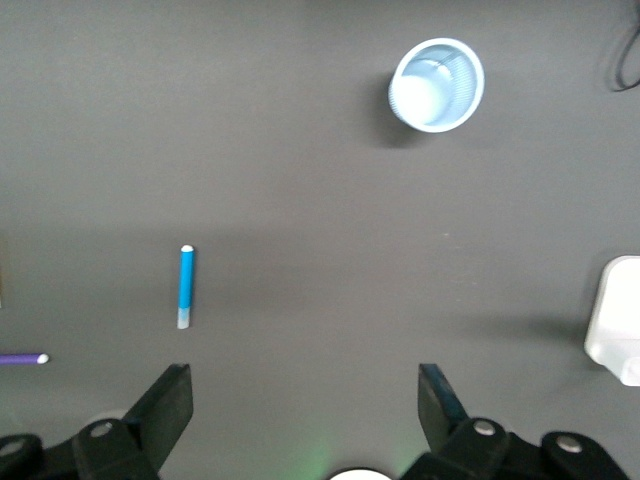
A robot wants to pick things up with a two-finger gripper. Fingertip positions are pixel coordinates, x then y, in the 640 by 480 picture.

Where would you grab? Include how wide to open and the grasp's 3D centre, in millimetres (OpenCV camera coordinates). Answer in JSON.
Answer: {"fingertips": [[395, 52], [479, 56]], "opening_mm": 88, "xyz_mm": [120, -196, 403]}

